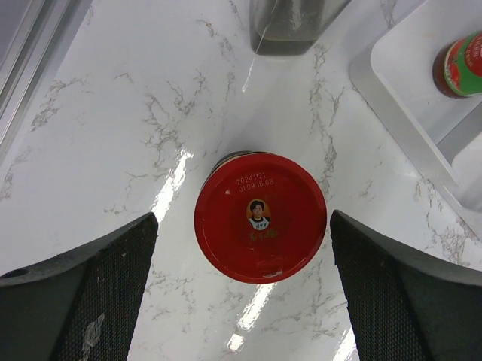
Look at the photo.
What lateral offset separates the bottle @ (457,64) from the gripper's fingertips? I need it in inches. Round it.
7 inches to the right

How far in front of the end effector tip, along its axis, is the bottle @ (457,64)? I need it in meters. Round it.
about 0.15 meters

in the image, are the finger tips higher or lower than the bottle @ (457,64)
lower

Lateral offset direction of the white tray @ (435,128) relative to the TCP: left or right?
right

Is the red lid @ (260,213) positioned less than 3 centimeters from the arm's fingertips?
yes

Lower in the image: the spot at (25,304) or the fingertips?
the spot at (25,304)

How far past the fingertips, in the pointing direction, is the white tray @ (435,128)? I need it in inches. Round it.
about 5 inches

